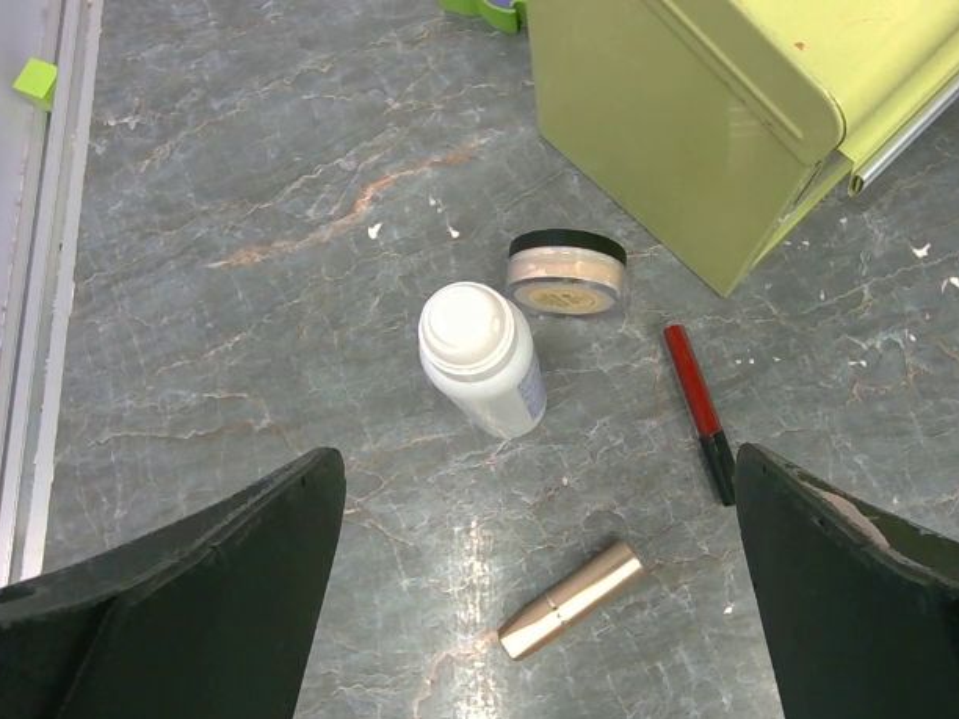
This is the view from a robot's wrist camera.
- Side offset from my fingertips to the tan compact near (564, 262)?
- Right by 1.3 centimetres.
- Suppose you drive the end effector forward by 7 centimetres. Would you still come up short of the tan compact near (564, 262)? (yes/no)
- Yes.
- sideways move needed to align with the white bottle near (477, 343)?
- Left by 2.0 centimetres.
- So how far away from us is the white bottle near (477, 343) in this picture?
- 22.9 centimetres.
